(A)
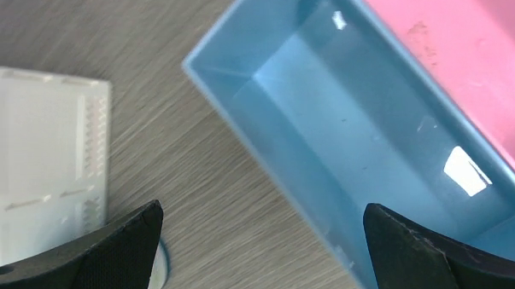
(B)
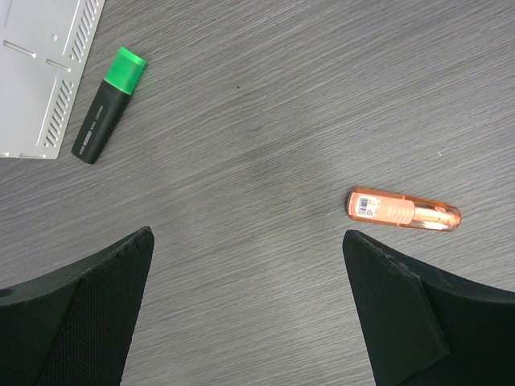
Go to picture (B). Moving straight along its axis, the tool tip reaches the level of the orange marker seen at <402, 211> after 2.5 inches.
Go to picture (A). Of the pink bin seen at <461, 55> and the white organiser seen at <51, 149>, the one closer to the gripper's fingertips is the pink bin.
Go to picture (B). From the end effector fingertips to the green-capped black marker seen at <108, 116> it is 7.7 inches.
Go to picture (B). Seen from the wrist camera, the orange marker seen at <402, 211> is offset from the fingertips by 4.5 inches to the right.
